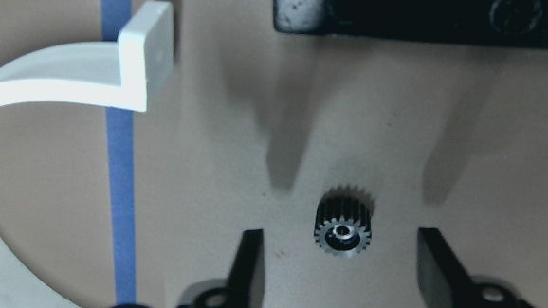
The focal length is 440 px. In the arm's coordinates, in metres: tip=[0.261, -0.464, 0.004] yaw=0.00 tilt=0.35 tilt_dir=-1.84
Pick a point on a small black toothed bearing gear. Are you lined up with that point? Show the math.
Small black toothed bearing gear: pixel (342, 227)
Where the gripper would land: (340, 238)
Gap right in the picture: about 0.001 m
Gap up in the picture: about 0.002 m
Picture right, in the arm's axes = (cos(yaw), sin(yaw)) = (cos(0.00), sin(0.00)) = (1.000, 0.000)
Picture up, in the arm's axes = (-sin(yaw), cos(yaw)) = (0.000, 1.000)
Move = gap right * picture right + gap up * picture up = 0.001 * (1.000, 0.000) + 0.002 * (0.000, 1.000) = (0.001, 0.002) m
Goal = tip + move = (0.261, -0.464) + (0.001, 0.002) = (0.262, -0.462) m
Length of the move = sqrt(0.001^2 + 0.002^2) = 0.002 m
Lined up (within 0.02 m)? 0.002 < 0.02, so yes
